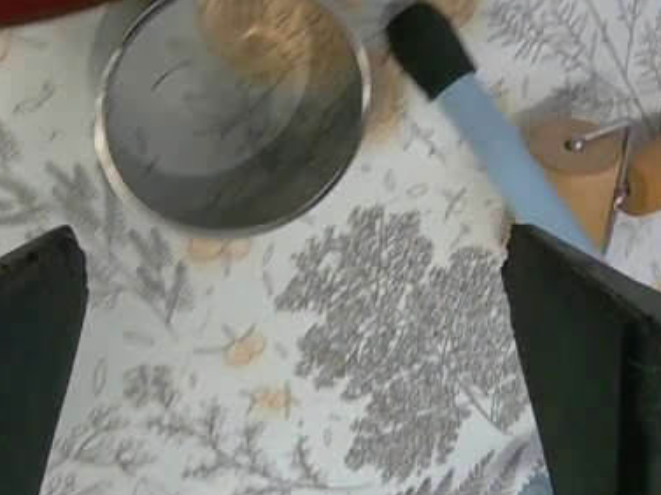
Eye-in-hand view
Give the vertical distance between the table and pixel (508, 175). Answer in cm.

Measured up from the table, pixel (508, 175) is at 4.5cm.

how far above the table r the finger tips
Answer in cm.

The tool tip's height over the table is 8.2cm.

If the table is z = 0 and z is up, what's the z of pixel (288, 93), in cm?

Pixel (288, 93) is 0.0cm above the table.

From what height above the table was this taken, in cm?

The camera is 20.0cm above the table.

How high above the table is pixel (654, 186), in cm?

Relative to the table, the height of pixel (654, 186) is 2.6cm.

